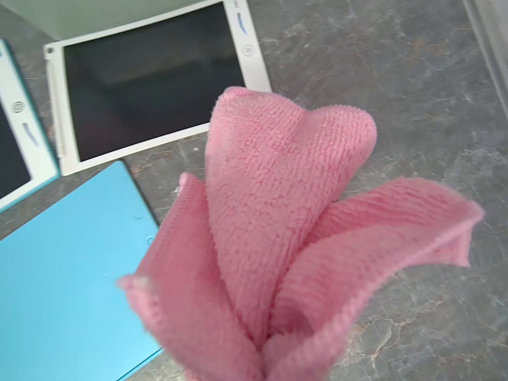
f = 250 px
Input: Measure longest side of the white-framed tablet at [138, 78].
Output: 257 mm
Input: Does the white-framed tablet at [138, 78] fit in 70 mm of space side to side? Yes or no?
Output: no
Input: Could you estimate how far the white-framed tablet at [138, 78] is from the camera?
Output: 303 mm
